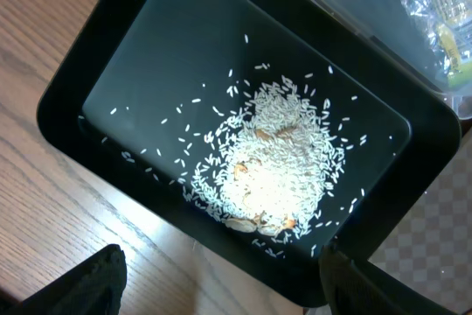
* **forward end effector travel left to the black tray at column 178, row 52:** 18 cm
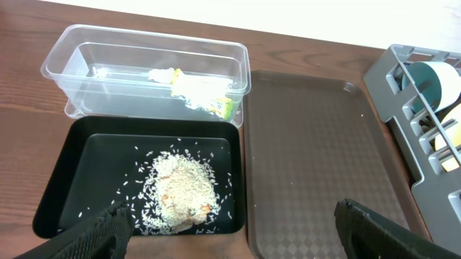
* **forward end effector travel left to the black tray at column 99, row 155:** 26 cm
